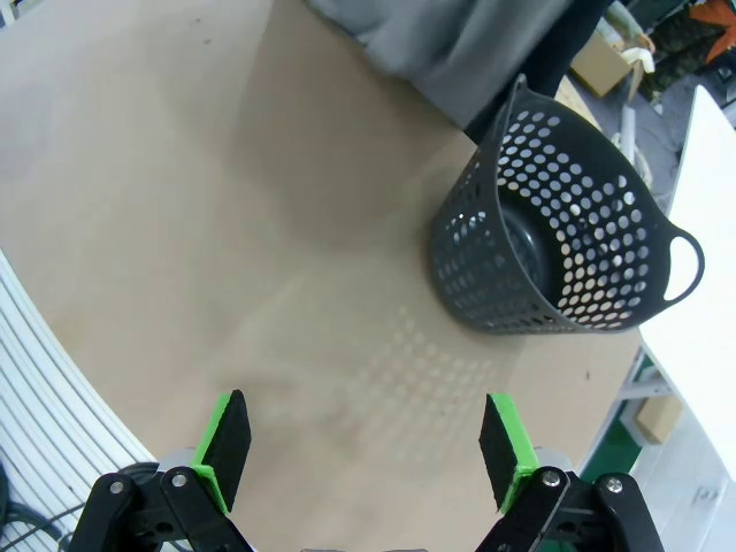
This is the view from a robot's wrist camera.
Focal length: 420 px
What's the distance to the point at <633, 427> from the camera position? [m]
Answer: 1.363
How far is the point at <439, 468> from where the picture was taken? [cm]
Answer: 45.7
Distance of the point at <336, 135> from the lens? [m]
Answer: 0.528
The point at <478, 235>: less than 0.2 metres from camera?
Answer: No.
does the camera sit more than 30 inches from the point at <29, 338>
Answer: No.
